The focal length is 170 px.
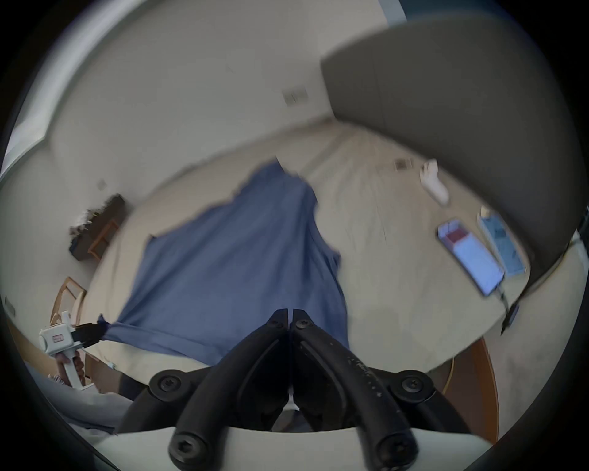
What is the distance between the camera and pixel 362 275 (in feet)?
0.860

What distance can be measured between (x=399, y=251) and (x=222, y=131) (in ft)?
4.729

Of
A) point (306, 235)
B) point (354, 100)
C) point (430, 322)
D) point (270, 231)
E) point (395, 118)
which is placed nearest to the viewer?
point (430, 322)

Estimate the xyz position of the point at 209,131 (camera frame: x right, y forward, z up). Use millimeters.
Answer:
(-677, 1123, 836)

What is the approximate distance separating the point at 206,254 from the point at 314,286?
28.3 cm

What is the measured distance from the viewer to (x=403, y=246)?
10.61 inches

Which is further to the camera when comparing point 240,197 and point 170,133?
point 170,133

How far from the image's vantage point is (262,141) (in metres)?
1.048

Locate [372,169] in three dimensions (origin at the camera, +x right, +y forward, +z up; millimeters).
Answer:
(229, 457, 195)

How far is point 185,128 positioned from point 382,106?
54.64 inches

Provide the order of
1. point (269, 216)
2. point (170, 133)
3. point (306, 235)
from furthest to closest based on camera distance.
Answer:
point (170, 133) > point (269, 216) > point (306, 235)

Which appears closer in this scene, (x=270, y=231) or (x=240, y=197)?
(x=270, y=231)

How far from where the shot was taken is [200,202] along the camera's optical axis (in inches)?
25.49

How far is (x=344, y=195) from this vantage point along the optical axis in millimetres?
409

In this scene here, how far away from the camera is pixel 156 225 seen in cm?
67.3

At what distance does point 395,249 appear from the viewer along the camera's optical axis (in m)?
0.272

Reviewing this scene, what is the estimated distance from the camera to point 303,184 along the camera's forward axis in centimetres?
46.0

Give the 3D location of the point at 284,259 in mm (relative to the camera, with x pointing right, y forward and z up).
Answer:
(-19, 318, -43)

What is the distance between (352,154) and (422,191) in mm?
302

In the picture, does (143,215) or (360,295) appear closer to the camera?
(360,295)

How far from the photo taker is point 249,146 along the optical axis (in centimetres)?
106.3

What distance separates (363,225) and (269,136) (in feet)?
3.504

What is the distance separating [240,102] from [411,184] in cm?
129.3
